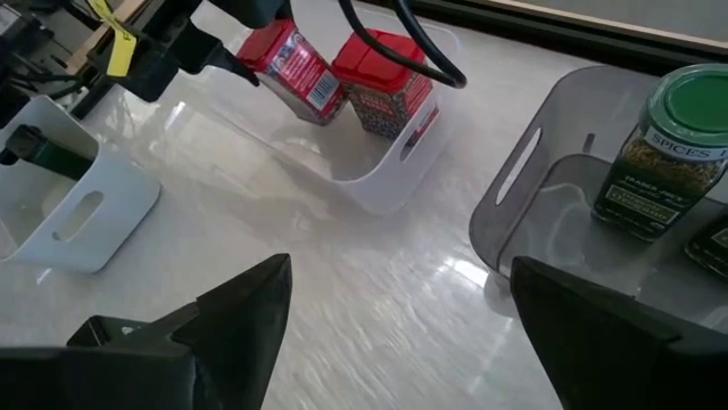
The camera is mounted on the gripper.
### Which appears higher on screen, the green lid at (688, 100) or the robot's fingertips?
In the image, the green lid at (688, 100) appears higher than the robot's fingertips.

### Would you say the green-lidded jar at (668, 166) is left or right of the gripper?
To reach the green-lidded jar at (668, 166), the hand has to go right.

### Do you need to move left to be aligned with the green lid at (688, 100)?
nope

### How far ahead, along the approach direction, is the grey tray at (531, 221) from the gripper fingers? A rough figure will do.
Ignoring sideways offset, the grey tray at (531, 221) is ahead of the fingertips along the gripper's pointing direction by 16 centimetres.

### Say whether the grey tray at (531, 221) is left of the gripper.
nope

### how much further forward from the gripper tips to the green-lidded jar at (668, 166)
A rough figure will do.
Measured along the approach axis, the fingertips are short of the green-lidded jar at (668, 166) by 8 centimetres.

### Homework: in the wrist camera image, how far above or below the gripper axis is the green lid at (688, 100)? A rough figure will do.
The end-effector-frame vertical offset from the gripper line to the green lid at (688, 100) comes out to 4 centimetres up.

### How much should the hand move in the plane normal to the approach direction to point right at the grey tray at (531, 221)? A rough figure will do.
To center the grey tray at (531, 221) on the tool axis, the gripper moves 11 centimetres right and 5 centimetres down.

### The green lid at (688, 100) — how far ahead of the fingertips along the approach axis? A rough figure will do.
Depth-wise, along the approach, the green lid at (688, 100) lies in front of the fingers by 7 centimetres.

